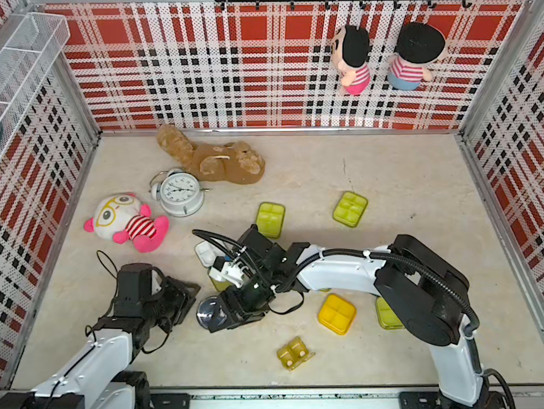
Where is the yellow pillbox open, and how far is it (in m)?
(336, 315), 0.865 m
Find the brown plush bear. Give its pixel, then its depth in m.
(234, 162), 1.035 m
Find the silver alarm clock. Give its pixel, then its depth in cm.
(179, 192), 104.5 cm
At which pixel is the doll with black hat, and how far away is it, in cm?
(419, 44), 94.6 cm
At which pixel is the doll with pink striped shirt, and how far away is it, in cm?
(351, 53), 97.3 cm
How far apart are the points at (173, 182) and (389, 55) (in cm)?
68.4
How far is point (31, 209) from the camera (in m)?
0.960
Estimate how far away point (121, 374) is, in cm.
60.4
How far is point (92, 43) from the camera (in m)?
1.036
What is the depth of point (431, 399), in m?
0.761
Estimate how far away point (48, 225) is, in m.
1.031
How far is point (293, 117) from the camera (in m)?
1.276
